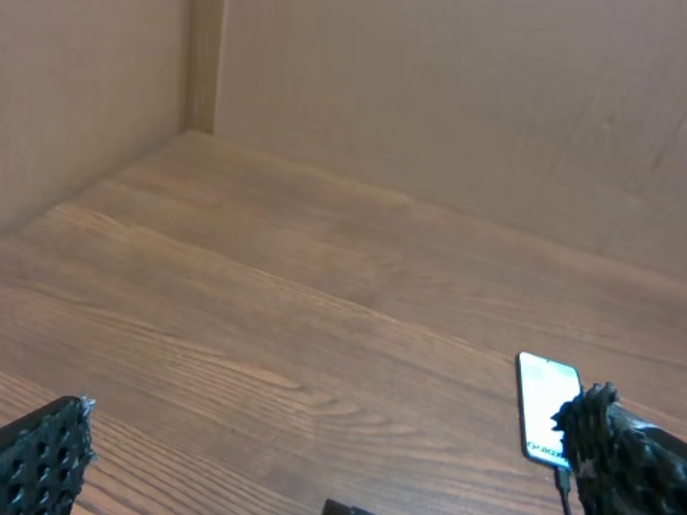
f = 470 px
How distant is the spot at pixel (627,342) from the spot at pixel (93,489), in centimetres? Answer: 70.2 cm
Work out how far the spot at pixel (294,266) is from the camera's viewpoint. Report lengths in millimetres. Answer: 679 mm
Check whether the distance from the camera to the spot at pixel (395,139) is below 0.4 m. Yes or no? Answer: no
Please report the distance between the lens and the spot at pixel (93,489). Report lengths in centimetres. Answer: 37.7 cm
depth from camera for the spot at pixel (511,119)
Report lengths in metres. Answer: 0.826 m
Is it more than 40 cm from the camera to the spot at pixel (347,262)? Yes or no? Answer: yes
